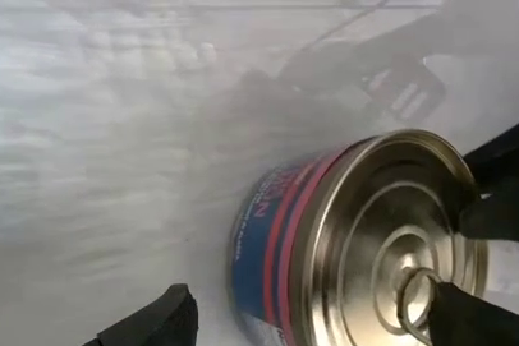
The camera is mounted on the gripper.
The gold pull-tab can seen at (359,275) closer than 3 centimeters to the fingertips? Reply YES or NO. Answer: YES
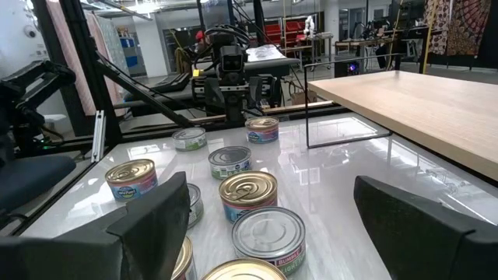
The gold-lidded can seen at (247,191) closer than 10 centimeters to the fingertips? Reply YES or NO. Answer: NO
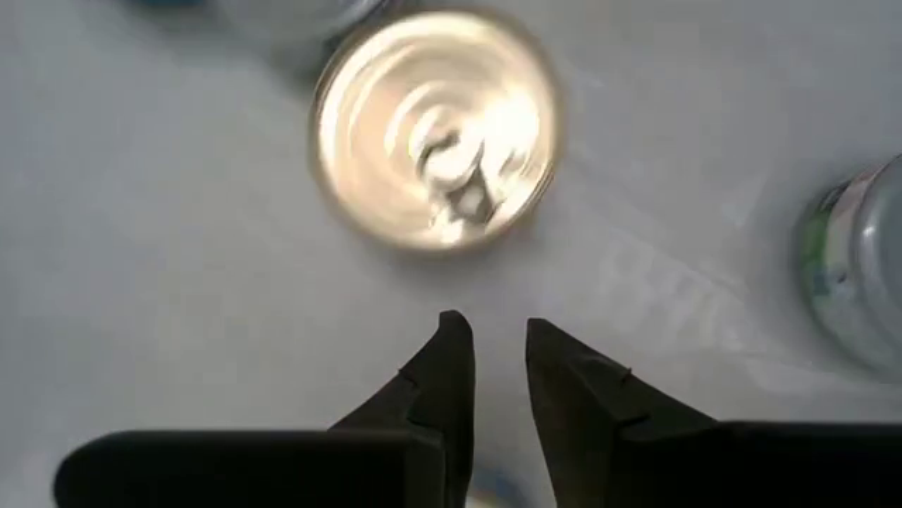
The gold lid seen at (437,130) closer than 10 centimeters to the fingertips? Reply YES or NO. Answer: YES
